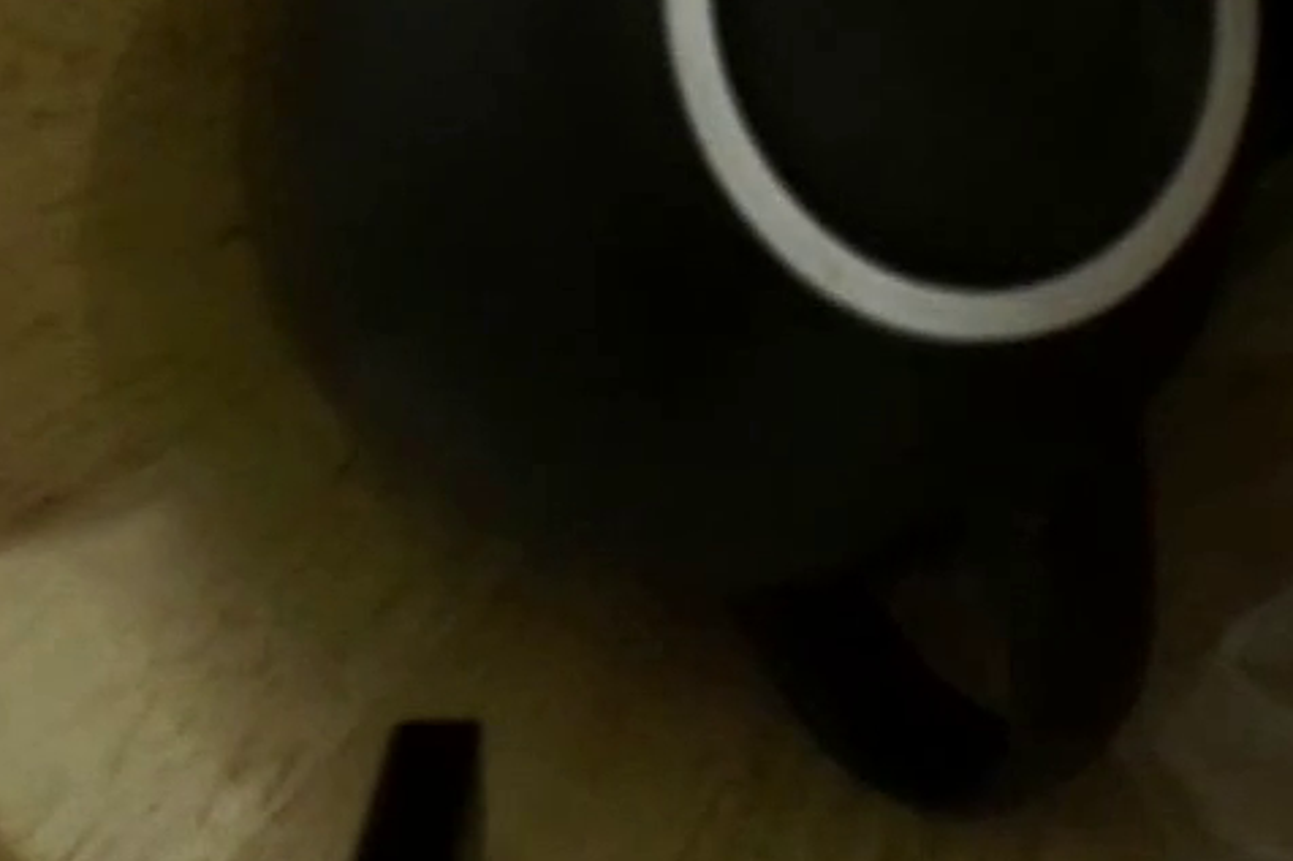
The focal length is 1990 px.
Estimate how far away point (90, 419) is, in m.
0.242
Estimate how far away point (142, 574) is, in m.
0.242
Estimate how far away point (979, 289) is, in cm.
17.6
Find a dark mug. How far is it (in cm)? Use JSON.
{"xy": [759, 80], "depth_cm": 17.0}
